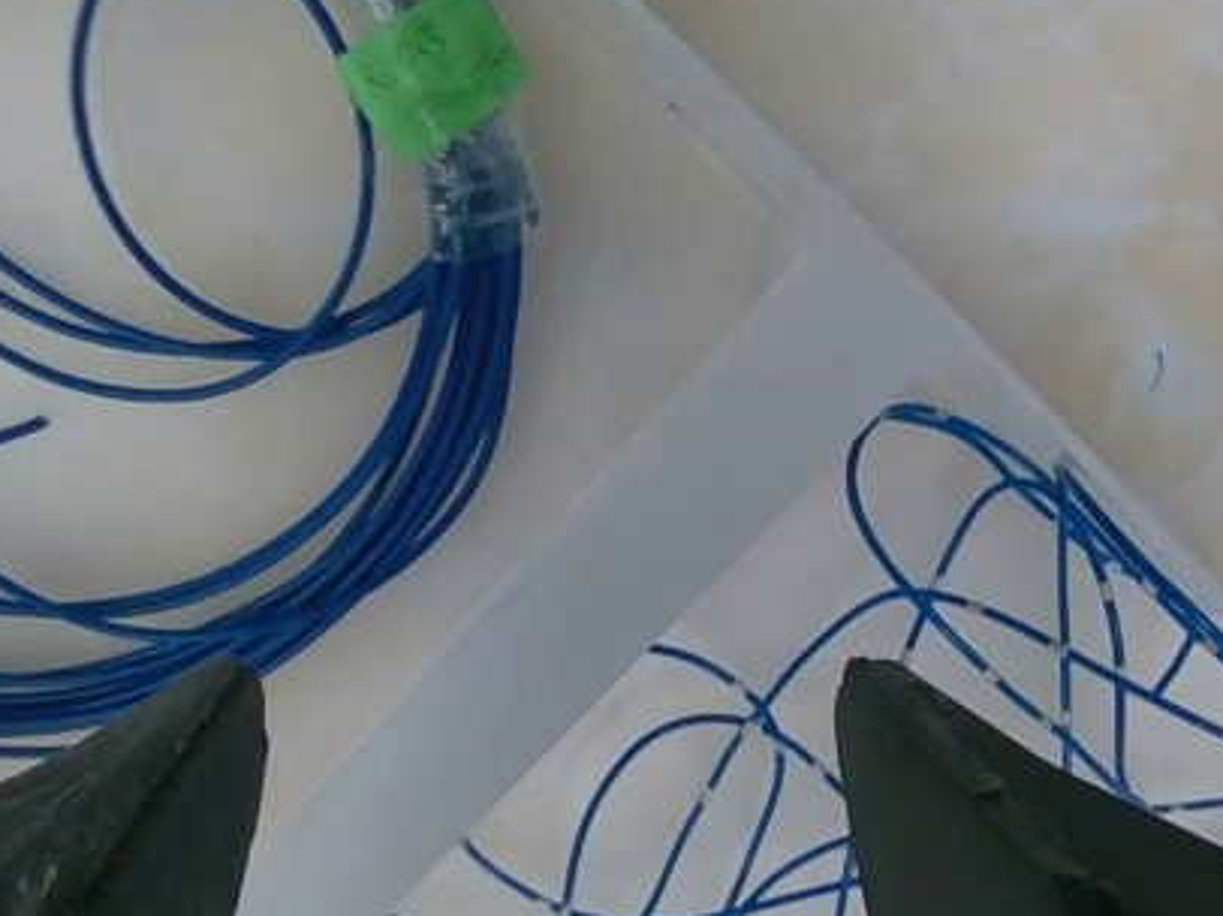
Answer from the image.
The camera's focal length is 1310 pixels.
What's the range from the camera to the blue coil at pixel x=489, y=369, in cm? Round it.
Approximately 18 centimeters
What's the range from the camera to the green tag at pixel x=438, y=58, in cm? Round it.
Approximately 16 centimeters
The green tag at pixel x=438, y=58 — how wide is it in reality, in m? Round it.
Approximately 0.02 meters
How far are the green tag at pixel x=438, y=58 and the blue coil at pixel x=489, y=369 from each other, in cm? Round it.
Approximately 4 centimeters
